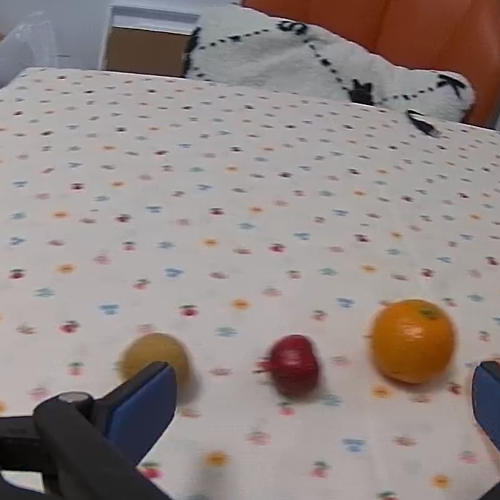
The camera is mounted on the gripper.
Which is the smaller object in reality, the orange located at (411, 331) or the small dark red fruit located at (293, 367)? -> the small dark red fruit
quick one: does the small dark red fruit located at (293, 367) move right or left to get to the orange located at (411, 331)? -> right
